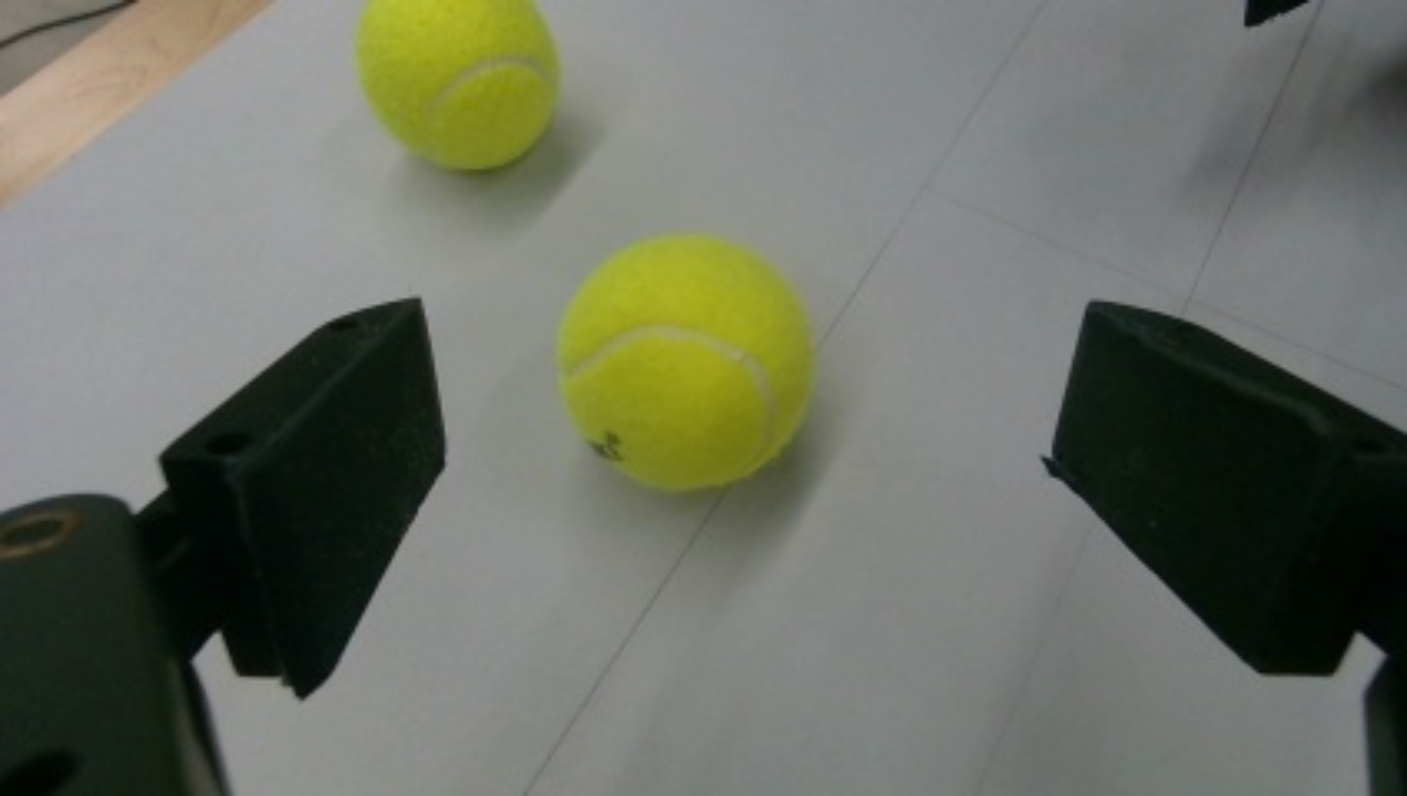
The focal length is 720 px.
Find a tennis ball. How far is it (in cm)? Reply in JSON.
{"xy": [685, 330], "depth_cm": 16.1}
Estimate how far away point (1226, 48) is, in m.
0.281
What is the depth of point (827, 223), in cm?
25.2
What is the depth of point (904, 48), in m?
0.290
